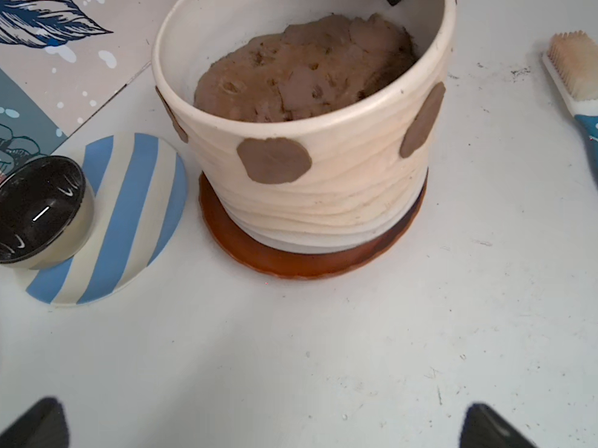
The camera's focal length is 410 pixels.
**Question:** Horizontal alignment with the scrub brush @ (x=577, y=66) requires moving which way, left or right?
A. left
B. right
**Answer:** B

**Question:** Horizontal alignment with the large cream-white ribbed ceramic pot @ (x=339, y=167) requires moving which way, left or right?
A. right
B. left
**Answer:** A

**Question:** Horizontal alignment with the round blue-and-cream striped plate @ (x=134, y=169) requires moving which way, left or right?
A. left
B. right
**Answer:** A

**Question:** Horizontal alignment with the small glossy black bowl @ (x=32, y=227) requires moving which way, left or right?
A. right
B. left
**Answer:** B

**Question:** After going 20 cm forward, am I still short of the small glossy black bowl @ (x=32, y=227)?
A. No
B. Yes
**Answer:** B

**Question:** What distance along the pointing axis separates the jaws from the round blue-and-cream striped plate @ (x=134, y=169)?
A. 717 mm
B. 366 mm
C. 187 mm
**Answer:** B

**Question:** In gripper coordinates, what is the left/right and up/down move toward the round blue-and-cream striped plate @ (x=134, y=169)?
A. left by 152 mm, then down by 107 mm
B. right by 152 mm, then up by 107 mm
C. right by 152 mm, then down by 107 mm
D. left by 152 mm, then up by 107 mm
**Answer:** A

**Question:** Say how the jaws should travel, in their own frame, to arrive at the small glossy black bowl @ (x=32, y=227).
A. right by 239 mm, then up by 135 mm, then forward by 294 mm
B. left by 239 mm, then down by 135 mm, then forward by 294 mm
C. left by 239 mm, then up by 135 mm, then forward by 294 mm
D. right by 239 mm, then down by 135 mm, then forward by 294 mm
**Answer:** B

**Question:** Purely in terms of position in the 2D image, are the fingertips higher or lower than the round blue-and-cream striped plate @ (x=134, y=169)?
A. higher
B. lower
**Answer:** B

